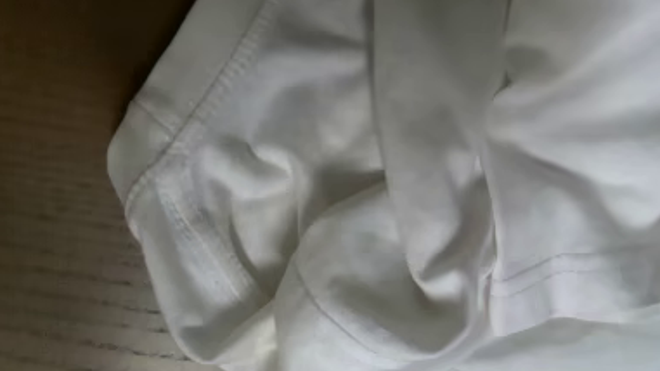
In the actual world, the spot at (219, 245) is how far from the spot at (106, 325)?
Estimated: 4.6 centimeters.
From where this photo was taken, how far away is the spot at (127, 97)?
Estimated at 17.1 centimeters.
Are the camera and the spot at (106, 325) separated by more than 10 centimeters? Return a boolean.
true
Find the distance between the spot at (482, 174) and the camera.
About 18.2 centimeters from the camera.
How far does the spot at (465, 151) lie from the point of view of this shot?
It's about 18.2 centimeters away.
What is the true 3D distance from the spot at (482, 174) to the spot at (234, 16)?
Looks like 9.1 centimeters.
From this vantage point, how far off is the spot at (125, 255)?
18.0 centimeters from the camera.
How far back from the lens is the spot at (219, 245)?
It's about 18.5 centimeters away.
